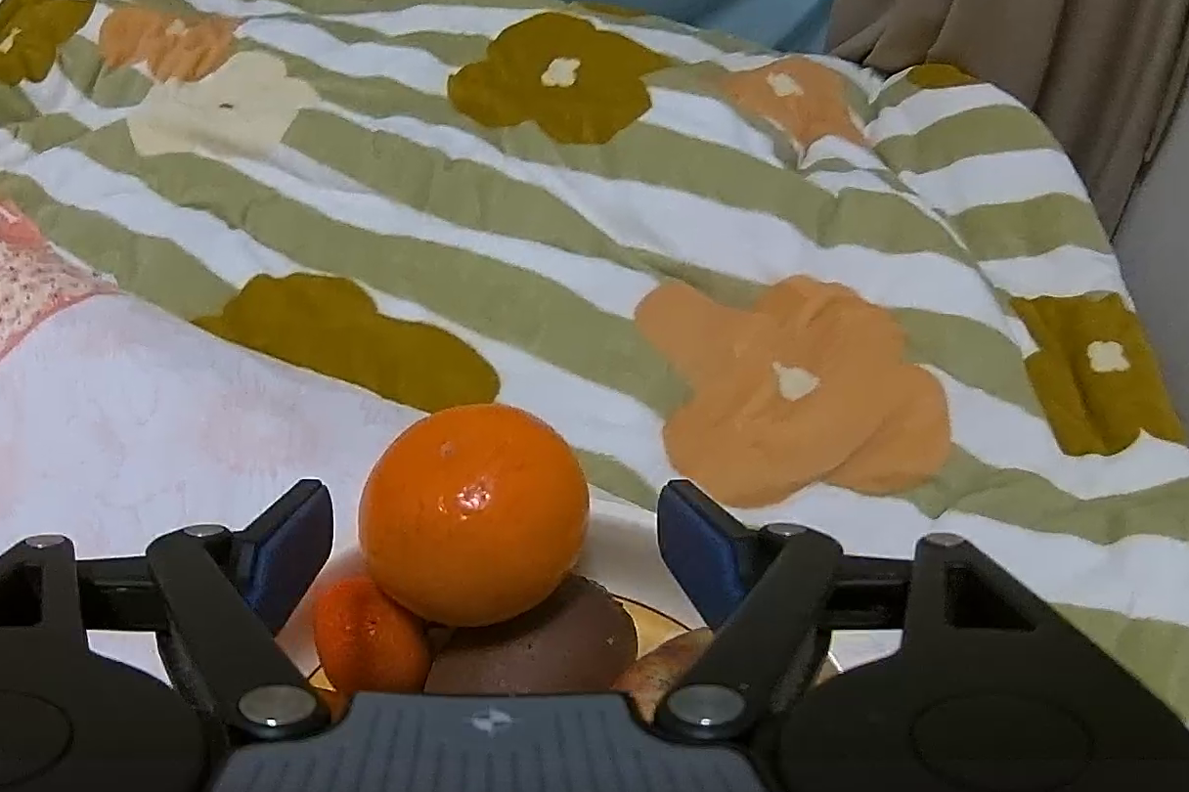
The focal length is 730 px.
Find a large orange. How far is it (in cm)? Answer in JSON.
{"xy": [475, 498], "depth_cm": 17.5}
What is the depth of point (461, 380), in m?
0.545
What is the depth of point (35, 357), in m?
0.306
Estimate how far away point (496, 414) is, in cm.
19.3
